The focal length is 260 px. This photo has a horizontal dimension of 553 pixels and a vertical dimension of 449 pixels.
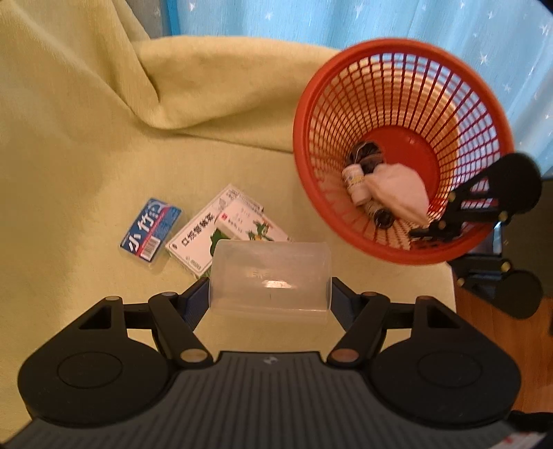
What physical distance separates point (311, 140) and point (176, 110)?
0.207 m

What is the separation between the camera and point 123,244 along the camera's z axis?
0.807 ft

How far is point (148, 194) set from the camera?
0.311 meters

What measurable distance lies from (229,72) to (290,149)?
145mm

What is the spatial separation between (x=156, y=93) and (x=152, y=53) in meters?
0.068

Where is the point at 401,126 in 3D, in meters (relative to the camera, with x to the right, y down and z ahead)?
(0.181, -0.135, 0.306)

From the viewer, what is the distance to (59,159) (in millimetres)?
211

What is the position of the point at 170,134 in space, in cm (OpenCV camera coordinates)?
(-16.2, -14.4, 37.5)

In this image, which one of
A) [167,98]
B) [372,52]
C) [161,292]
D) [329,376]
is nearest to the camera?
[329,376]

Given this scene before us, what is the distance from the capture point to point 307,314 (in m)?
0.127

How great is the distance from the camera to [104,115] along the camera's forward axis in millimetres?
278

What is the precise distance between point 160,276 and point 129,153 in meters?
0.204

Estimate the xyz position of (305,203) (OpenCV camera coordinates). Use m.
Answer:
(0.044, -0.026, 0.332)

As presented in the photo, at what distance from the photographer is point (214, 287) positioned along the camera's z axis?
0.434 ft

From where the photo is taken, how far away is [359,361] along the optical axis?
5.8 cm

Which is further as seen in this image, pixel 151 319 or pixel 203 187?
pixel 203 187

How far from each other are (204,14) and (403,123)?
1.247 feet

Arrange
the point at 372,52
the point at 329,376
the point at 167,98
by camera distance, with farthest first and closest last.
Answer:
the point at 167,98 > the point at 372,52 > the point at 329,376

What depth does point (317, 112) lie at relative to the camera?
27.0 centimetres

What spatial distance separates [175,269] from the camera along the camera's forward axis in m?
0.265

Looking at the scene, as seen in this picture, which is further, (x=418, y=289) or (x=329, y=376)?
(x=418, y=289)

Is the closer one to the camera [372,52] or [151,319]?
[151,319]

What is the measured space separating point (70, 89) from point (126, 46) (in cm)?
10.8
